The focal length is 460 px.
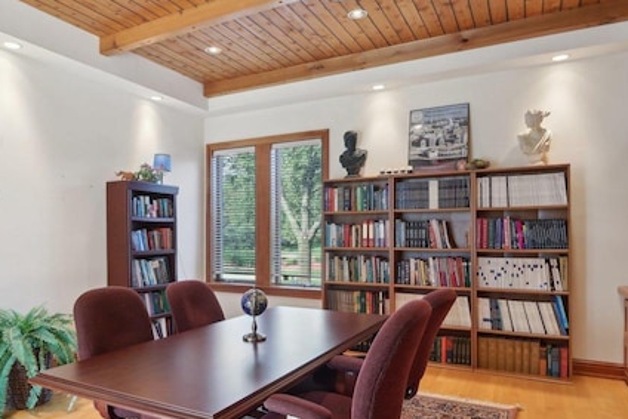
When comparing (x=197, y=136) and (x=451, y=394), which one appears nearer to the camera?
(x=451, y=394)

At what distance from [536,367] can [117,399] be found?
12.0 feet

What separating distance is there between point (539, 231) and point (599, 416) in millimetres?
1509

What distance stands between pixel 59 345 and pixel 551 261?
3.95 meters

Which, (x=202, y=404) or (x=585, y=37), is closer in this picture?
(x=202, y=404)

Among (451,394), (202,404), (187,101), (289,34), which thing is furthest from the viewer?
(187,101)

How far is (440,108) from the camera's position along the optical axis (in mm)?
4742

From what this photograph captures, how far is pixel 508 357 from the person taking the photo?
4151 mm

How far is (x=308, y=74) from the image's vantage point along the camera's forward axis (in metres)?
5.09

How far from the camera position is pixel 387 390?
1.64m

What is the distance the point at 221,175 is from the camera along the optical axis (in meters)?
5.91

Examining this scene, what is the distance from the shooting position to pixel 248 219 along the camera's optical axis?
5672 millimetres

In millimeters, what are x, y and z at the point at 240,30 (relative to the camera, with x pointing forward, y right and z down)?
(4128, -664, -1578)

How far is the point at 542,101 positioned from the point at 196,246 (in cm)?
402

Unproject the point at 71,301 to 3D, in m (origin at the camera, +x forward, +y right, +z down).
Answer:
(4.04, -2.25, 0.85)

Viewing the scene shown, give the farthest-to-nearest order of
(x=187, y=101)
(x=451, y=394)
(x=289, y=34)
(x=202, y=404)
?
(x=187, y=101)
(x=289, y=34)
(x=451, y=394)
(x=202, y=404)

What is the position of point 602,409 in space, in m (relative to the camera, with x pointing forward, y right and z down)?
(3.38, 1.99, 1.40)

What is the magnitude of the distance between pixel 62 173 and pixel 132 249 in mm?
931

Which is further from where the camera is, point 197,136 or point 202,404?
point 197,136

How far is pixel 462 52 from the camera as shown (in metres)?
4.45

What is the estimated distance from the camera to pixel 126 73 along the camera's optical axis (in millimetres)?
4430

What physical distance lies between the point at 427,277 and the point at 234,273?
7.94ft

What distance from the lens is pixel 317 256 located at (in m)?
5.32
